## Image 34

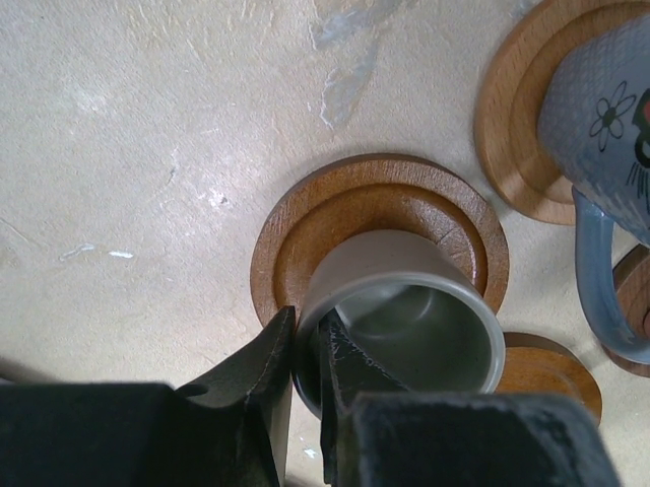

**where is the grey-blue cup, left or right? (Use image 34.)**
right

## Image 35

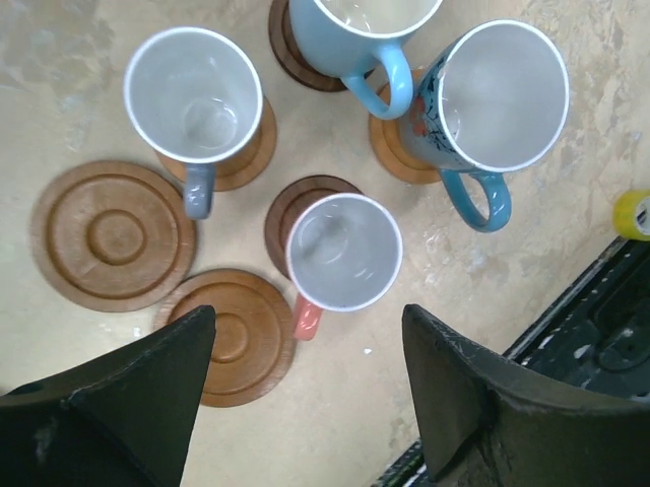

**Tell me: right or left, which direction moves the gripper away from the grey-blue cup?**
right

